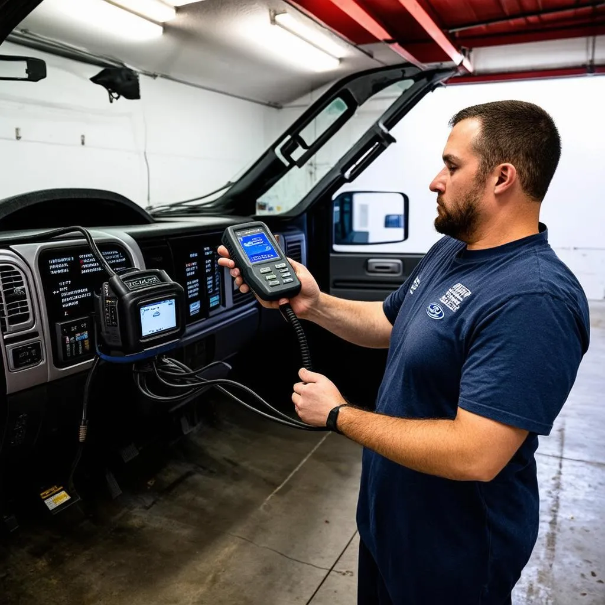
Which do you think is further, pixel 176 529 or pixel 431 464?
pixel 176 529

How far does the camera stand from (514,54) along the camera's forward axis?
5.09 m

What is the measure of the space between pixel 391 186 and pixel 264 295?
5.71m

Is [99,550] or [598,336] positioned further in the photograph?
[598,336]

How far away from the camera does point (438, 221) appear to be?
123 centimetres

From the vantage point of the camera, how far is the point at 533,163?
111 cm

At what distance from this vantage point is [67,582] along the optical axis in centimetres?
211

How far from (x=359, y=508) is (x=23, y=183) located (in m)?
2.38

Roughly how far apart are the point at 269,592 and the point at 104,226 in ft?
5.85

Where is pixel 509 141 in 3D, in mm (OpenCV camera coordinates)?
(411, -320, 1111)

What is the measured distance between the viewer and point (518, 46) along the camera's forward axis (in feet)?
16.5

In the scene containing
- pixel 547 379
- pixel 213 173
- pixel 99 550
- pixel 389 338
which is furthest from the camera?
pixel 213 173

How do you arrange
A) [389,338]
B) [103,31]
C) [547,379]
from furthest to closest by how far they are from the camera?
[103,31]
[389,338]
[547,379]

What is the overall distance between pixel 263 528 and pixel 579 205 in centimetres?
527

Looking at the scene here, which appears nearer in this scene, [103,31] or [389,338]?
[389,338]

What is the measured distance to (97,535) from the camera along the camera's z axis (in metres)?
2.40

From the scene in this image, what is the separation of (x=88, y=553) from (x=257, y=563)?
70 centimetres

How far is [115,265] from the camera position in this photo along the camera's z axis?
2.22 m

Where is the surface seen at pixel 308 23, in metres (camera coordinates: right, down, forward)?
(0.03, -1.48, 2.97)

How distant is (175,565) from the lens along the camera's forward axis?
2227 mm

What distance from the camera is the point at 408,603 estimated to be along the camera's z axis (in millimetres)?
1257

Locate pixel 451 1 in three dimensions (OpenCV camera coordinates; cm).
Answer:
(99, -201, 375)

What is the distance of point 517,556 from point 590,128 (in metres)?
5.90
